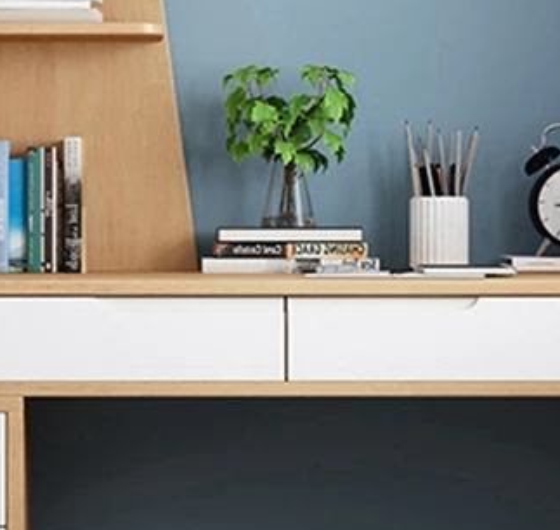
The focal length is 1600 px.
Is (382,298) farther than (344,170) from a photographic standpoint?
No

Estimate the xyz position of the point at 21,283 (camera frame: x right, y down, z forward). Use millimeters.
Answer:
(-396, 28, 2429)

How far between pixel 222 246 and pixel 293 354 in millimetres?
299

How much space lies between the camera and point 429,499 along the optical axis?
2979 millimetres

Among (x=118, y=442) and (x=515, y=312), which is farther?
(x=118, y=442)

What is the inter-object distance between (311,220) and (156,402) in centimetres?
45

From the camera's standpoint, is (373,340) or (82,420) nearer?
(373,340)

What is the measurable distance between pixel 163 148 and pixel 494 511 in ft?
2.97

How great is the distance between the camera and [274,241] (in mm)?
2676

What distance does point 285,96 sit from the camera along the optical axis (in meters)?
2.91

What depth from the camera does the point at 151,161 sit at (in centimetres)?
287

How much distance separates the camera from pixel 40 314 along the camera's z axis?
243 cm

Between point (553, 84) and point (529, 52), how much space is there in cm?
7

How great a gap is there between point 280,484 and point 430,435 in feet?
0.96

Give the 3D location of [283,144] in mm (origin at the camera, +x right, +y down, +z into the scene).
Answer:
(6, -207, 2743)

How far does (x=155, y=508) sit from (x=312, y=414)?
13.2 inches

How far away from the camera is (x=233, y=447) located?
116 inches

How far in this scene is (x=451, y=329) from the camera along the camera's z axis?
2.48 metres

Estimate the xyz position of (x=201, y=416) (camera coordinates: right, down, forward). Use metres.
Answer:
(-0.14, 0.28, 2.94)

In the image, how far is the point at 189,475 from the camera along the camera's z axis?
294 centimetres

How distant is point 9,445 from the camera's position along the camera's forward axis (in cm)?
243
